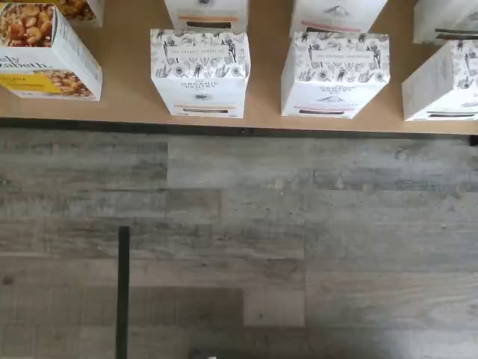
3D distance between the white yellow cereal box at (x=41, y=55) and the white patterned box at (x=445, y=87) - 51.9 cm.
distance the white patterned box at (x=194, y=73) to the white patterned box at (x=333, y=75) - 17.5 cm.
